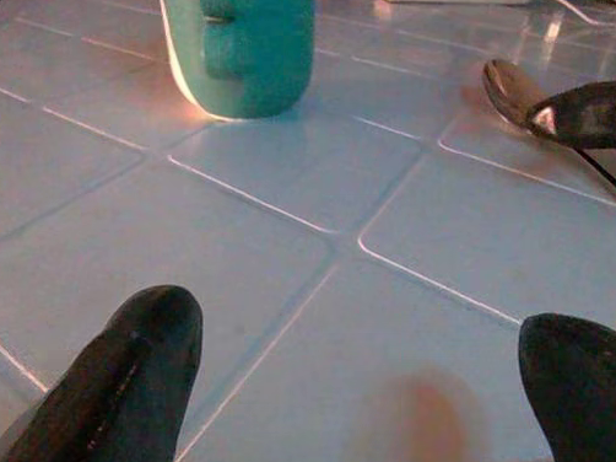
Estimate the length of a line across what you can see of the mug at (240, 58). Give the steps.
Actual span ≈ 7.2 cm
Opposite edges: (169, 58), (312, 58)
Apparent span = 312 - 169 = 143 px
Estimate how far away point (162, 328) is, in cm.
8.2
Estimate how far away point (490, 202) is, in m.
0.213
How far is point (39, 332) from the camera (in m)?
0.145
